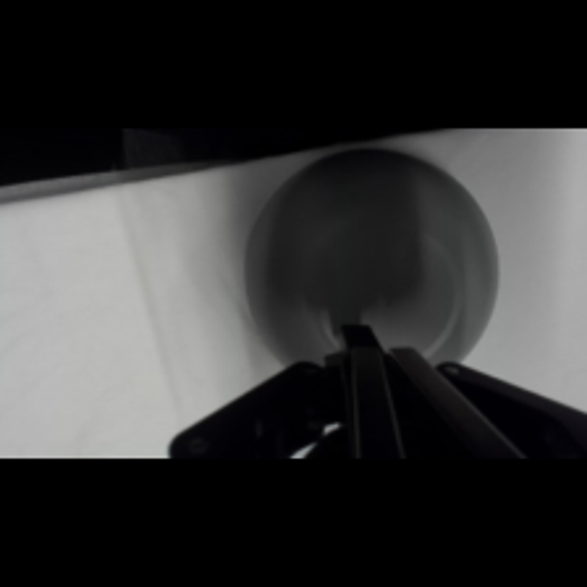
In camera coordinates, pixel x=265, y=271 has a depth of 0.192 m.
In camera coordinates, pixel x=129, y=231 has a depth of 0.222 m.
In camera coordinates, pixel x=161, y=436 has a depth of 0.262 m.
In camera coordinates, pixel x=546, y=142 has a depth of 0.210 m.
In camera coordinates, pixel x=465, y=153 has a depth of 0.211 m.
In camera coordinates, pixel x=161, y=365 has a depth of 0.247 m.
